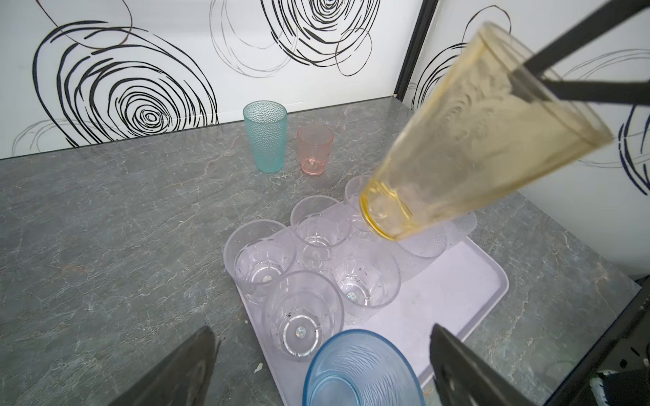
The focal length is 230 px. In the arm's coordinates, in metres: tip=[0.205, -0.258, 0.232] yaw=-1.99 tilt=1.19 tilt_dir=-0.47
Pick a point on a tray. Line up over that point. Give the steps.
Tray: pixel (457, 281)
Spot straight below the gripper: (305, 373)
Error right in the picture ≈ 0.252 m
Error up in the picture ≈ 0.134 m
Picture right, in the arm's axes = (cos(yaw), sin(yaw)) = (cos(-1.99), sin(-1.99)) = (-0.407, -0.913)
Picture up, in the arm's axes = (-sin(yaw), cos(yaw)) = (0.913, -0.407)
Move = error right × picture right + error up × picture up = 0.252 × (-0.407, -0.913) + 0.134 × (0.913, -0.407) = (0.020, -0.285) m
Goal = tip + move = (0.205, -0.258) + (0.020, -0.285) = (0.225, -0.543) m
Distance to move = √(0.020² + (-0.285)²) = 0.286 m
Lined up before moving (within 0.02 m)? 0.286 ≥ 0.02, so no
